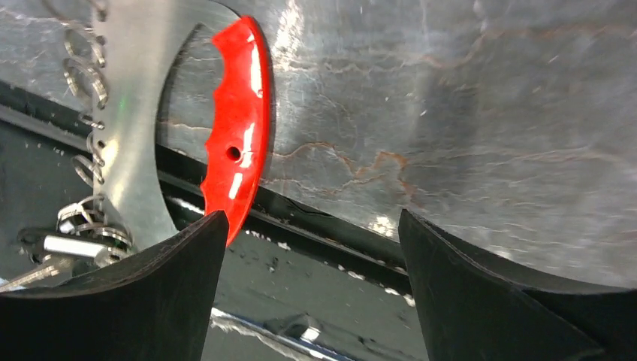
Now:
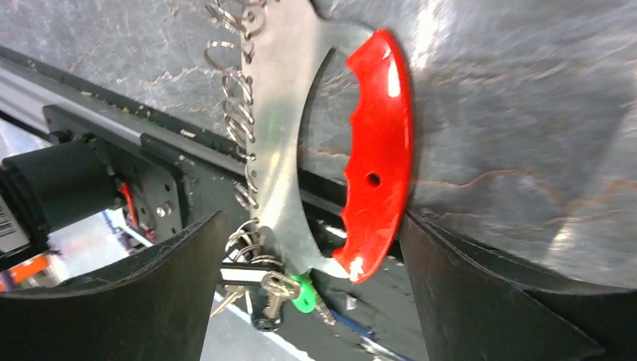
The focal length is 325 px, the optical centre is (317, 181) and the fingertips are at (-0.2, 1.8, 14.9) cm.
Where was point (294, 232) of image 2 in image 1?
[147, 207]
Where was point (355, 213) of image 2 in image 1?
[215, 185]
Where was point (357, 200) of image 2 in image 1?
[217, 172]
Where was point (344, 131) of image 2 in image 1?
[204, 105]
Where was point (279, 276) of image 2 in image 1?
[120, 254]
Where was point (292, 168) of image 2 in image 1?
[149, 140]
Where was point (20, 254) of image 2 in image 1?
out of view
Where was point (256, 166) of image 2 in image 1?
[104, 136]
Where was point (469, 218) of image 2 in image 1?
[292, 183]
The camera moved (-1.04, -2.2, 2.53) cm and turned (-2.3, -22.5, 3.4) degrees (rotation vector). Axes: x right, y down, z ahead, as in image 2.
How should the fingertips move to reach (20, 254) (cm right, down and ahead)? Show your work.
In image 1: out of view, so can't triangulate
Depth ≈ 21.1 cm
Right of the camera ≈ -19.5 cm
Down from the camera ≈ 4.8 cm
From the fingertips = (right, down, depth) − fingertips = (-19.5, 4.8, 21.1) − (-0.2, 1.8, 14.9) = (-19.3, 3.0, 6.2) cm
Between the fingers? no
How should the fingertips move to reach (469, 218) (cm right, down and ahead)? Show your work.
In image 1: (292, 183)
Lens distortion: small
Corrected for the turn = (292, 183) rotated by (2.3, 22.5, -3.4) degrees = (423, 167)
Parallax in y = 167 − 218 = -51 px
Pixels from centre = 167 − 181 = -14 px
Depth = (focal length × move down − pixels from centre × move ahead) ÷ parallax = (325 × (-2.2) − (-14) × 2.53) ÷ (-51) = (-715 − (-35.42)) ÷ (-51) = -679.58 ÷ (-51) = 13.3 cm
Right of the camera = (x − centre x) × depth ÷ focal length = (469 − 317) × 13.3 ÷ 325 = 6.2 cm
Down from the camera = (y − centre y) × depth ÷ focal length = (218 − 181) × 13.3 ÷ 325 = 1.5 cm
From the fingertips = (right, down, depth) − fingertips = (6.2, 1.5, 13.3) − (-0.2, 1.8, 14.9) = (6.4, -0.3, -1.6) cm
Between the fingers? no
